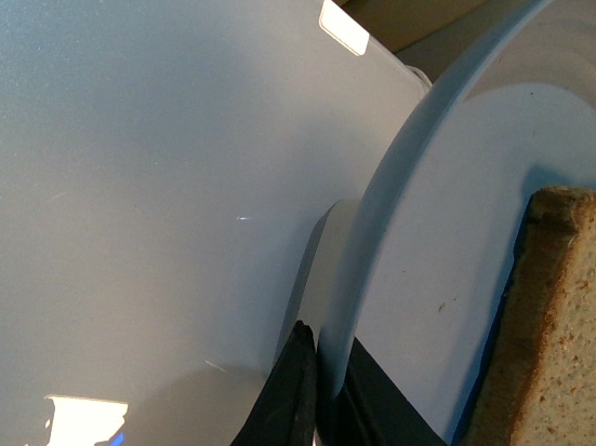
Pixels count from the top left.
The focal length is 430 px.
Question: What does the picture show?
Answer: A close-up shows dark gripper fingers at the rim of a pale plate with a slice of bread on it, over a smooth grey surface.

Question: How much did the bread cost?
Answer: I can't tell the bread's price from a photo.

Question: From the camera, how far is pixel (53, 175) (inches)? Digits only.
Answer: 13.4

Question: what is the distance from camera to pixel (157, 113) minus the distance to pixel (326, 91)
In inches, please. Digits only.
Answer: -4.9

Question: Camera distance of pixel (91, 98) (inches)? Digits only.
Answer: 14.2

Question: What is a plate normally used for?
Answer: A plate is normally used for holding and serving food.

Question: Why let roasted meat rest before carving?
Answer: Resting helps the meat keep more of its juices when it is cut.

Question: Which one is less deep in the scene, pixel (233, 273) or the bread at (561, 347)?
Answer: bread at (561, 347)

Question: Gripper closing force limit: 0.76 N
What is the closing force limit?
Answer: 0.76 N

